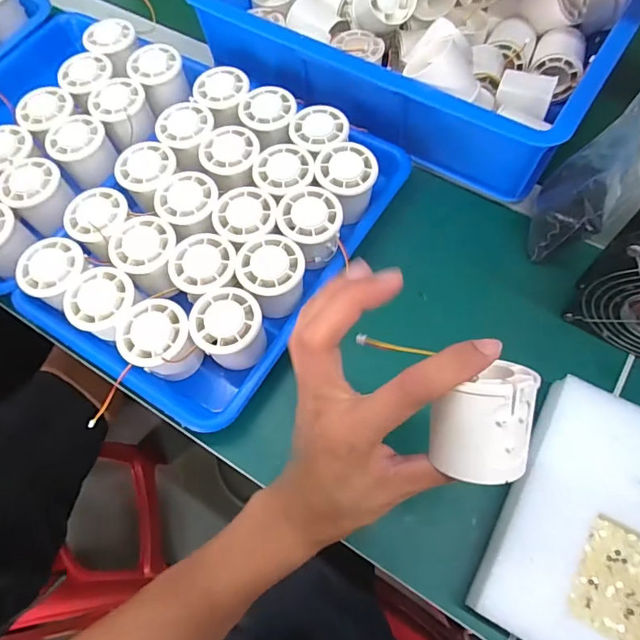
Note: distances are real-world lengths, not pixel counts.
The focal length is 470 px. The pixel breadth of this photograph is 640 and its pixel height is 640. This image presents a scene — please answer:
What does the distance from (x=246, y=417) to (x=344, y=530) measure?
15.6 centimetres

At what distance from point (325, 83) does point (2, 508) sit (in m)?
0.600

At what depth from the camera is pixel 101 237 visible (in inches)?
16.31

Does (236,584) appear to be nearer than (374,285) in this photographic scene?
No

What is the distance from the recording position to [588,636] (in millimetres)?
290

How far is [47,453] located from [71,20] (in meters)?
0.544

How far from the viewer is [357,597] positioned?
491 mm

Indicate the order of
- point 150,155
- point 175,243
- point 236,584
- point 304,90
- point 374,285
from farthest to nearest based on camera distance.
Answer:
point 304,90
point 150,155
point 175,243
point 236,584
point 374,285

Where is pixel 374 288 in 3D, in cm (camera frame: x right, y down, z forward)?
(2.7, -1.5, 23.2)

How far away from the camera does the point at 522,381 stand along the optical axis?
22.3 centimetres

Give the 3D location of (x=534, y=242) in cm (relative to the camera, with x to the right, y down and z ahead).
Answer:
(20.0, -7.2, 43.1)

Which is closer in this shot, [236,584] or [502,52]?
[236,584]

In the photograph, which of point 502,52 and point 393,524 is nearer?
point 393,524

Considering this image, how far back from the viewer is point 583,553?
31.6 centimetres

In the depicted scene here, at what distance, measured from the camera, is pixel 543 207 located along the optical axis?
42.3cm

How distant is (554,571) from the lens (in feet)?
1.005

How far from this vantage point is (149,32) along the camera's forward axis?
0.546m

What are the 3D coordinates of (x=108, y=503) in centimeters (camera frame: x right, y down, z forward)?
(-50.7, 44.2, 111.6)

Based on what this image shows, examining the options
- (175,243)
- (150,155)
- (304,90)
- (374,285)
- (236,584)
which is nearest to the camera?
(374,285)

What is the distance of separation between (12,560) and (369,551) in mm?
455

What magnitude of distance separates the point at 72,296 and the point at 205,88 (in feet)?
0.826

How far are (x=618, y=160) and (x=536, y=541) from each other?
0.957 ft

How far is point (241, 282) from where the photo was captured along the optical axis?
38.7cm
